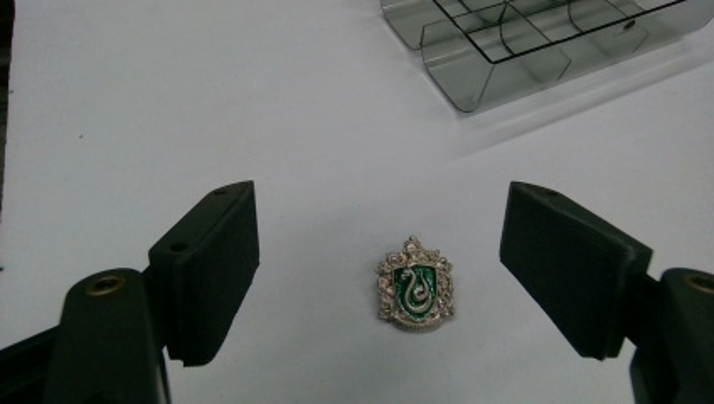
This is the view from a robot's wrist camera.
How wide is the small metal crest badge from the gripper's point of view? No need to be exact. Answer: about 32 mm
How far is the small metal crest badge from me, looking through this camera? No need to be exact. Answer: about 159 mm
